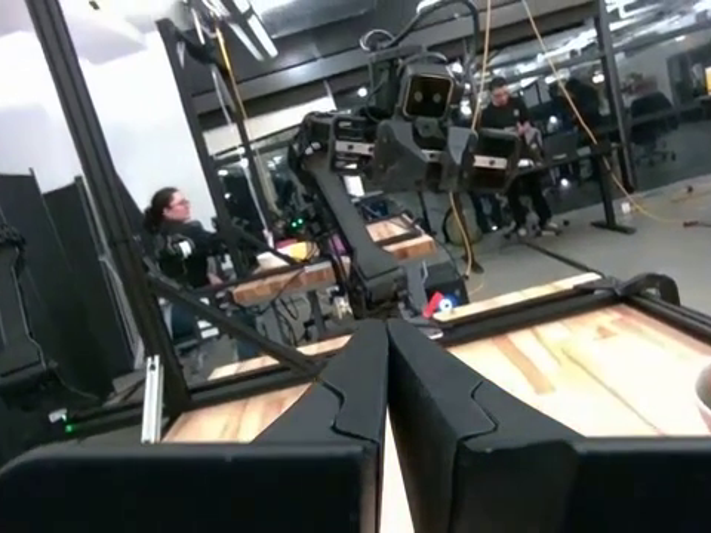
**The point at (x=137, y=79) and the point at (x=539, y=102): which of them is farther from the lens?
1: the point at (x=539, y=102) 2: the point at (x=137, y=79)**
1

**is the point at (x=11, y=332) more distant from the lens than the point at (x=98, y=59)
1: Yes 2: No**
2

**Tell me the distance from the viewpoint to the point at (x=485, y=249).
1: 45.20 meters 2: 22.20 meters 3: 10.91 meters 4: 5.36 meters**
4

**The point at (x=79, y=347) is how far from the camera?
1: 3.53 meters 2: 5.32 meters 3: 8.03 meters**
1

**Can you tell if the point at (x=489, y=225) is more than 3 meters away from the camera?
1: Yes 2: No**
1

